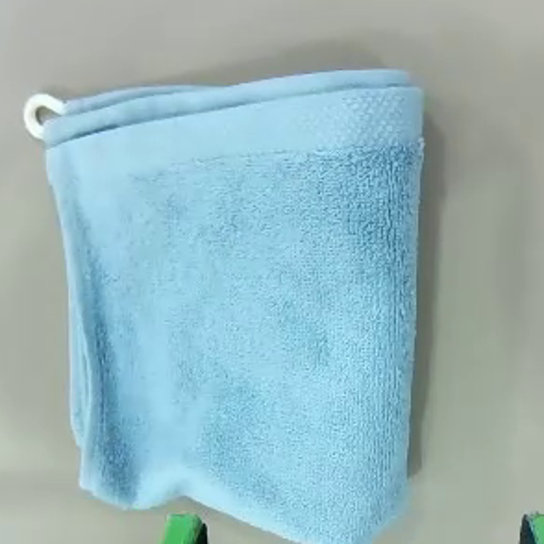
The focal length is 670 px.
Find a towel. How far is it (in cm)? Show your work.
Pixel: (243, 359)
Edge pixels: (222, 86), (257, 526)
Span in pixels = sqrt((257 - 222)^2 + (526 - 86)^2) = 441 px
Physical span ≈ 17.6 cm
Depth = focal length * physical span / span in pixels = 670 * 17.6 / 441 = 26.7 cm
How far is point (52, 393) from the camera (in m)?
0.330
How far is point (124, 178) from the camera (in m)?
0.270
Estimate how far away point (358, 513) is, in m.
0.256
